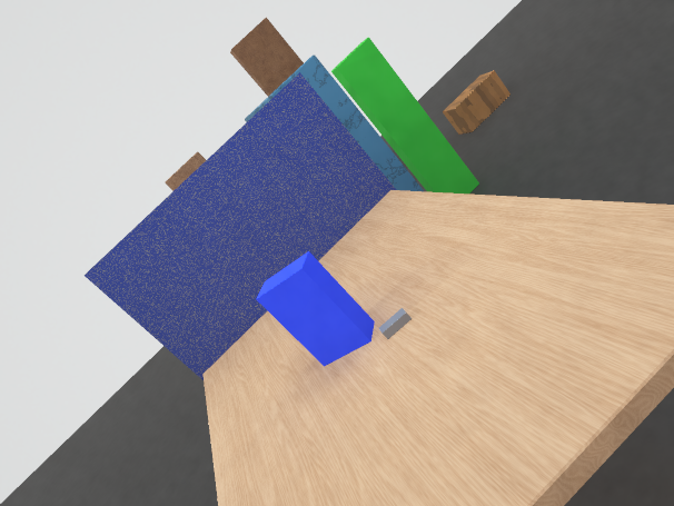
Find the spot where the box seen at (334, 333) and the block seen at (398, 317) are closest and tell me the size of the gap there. 2.7 cm
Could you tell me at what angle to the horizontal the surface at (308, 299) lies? 90°
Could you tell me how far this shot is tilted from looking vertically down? 73°
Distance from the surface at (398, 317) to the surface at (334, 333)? 11.1 cm
